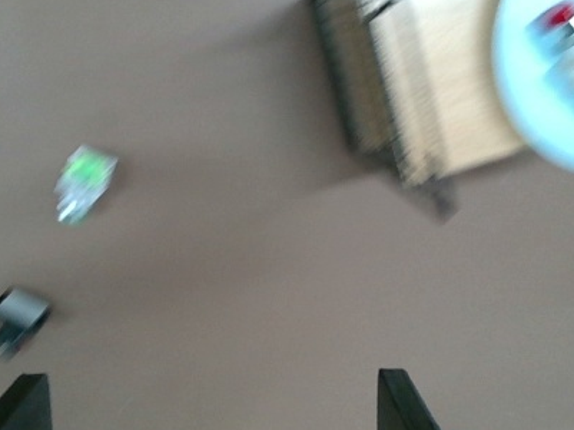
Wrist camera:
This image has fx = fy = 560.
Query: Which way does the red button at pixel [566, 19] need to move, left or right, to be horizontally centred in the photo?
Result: left
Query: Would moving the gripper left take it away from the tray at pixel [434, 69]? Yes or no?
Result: yes
